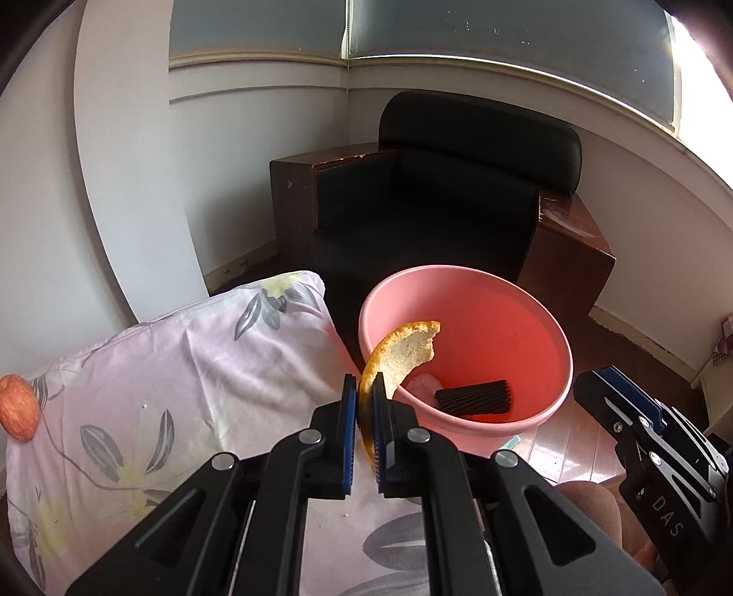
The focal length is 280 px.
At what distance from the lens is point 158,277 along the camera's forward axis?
69.1 cm

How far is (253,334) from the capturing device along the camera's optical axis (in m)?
0.29

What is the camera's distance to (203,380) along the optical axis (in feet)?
0.79

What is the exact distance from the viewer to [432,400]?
399 mm

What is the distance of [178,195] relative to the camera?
2.078ft

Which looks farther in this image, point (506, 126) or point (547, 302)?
point (506, 126)

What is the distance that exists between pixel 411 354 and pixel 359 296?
0.60 meters

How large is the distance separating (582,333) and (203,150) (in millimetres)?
1752

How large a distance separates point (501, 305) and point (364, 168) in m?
0.70

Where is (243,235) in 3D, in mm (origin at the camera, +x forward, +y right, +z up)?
(1167, -548, 343)

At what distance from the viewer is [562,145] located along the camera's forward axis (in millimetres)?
670

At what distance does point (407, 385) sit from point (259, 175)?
1.11 metres

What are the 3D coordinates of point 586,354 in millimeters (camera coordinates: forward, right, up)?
(900, 926, -182)

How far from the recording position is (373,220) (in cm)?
84.0

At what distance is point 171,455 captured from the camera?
178 millimetres

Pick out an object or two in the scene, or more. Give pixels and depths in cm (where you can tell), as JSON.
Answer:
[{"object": "black ribbed block", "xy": [474, 397], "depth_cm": 32.8}, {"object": "pink bin", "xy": [462, 424], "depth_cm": 17.9}, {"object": "pale pink scrap", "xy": [424, 383], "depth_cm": 41.4}, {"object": "whole orange fruit", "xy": [19, 408]}, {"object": "floral bedding", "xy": [183, 367], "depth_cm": 24.7}]

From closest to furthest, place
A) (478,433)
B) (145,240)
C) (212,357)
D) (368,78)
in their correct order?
(478,433)
(212,357)
(145,240)
(368,78)
